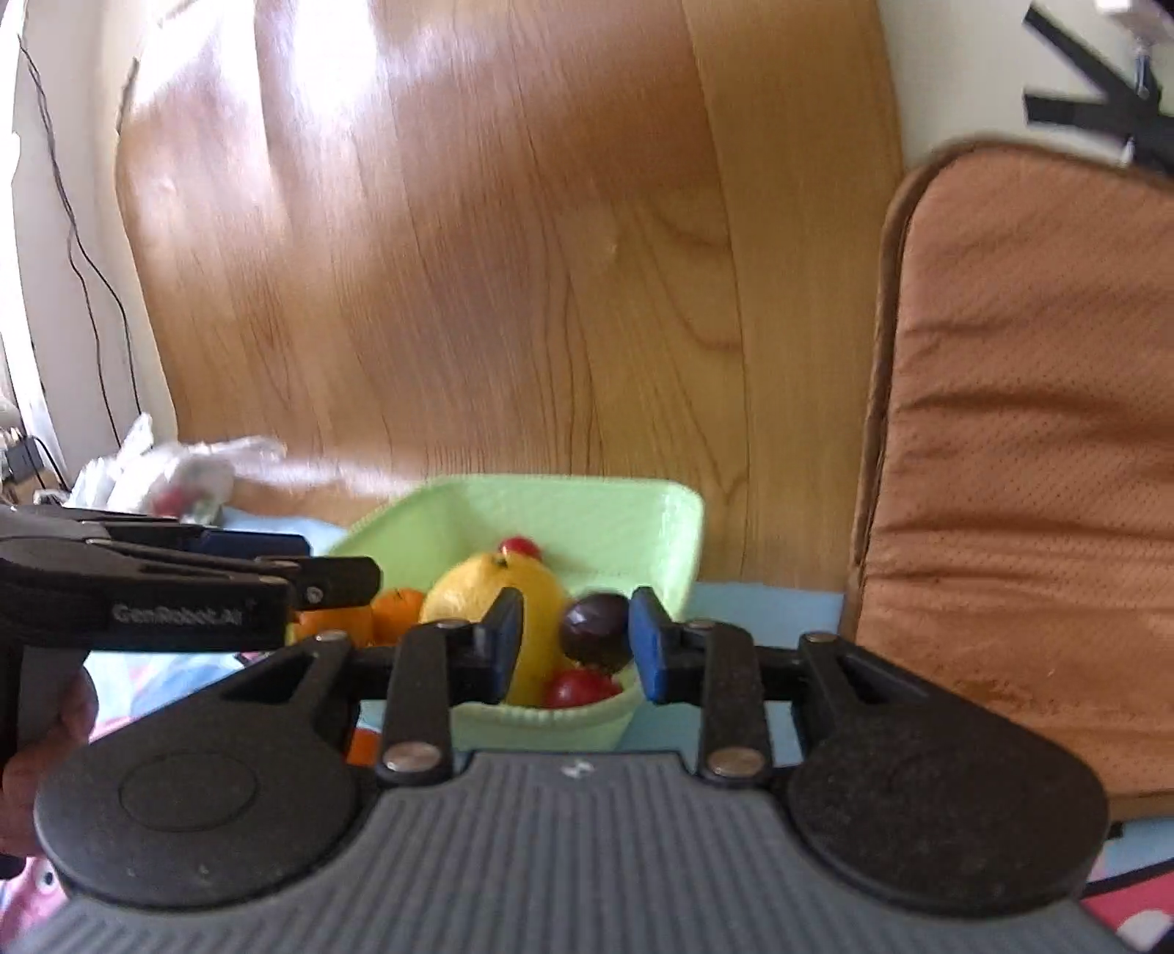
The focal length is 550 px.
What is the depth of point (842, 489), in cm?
27.3
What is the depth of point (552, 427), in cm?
34.2
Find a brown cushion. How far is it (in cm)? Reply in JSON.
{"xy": [1028, 456], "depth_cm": 20.0}
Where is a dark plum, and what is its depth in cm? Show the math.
Pixel: (596, 630)
Opposite edges: (592, 592), (596, 668)
Size in pixels = sqrt((596 - 592)^2 + (668 - 592)^2) = 76 px
Real size ≈ 2.5 cm
Distance from the camera = focal length * real size / size in pixels = 550 * 2.5 / 76 = 18.1 cm
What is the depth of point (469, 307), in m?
0.319
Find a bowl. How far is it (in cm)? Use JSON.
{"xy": [661, 529], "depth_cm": 28.5}
